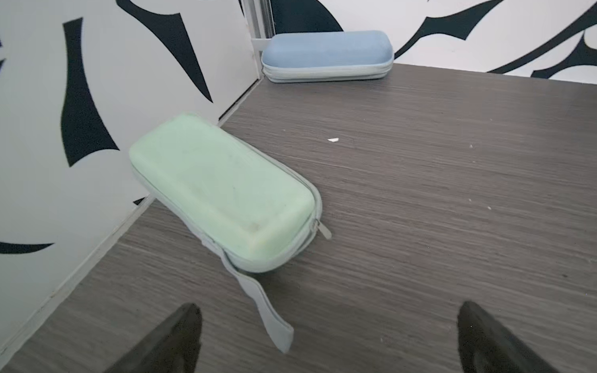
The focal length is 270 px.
Operator: Estimate how far from the lens the blue case is. I need it in centimetres.
Robot: Looks like 34.1 cm.
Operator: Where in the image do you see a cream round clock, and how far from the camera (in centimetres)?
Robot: I can't answer that: there isn't a cream round clock in the photo.
Operator: is the green zip case located at (224, 190) closer than 8 cm to the camera
Robot: No
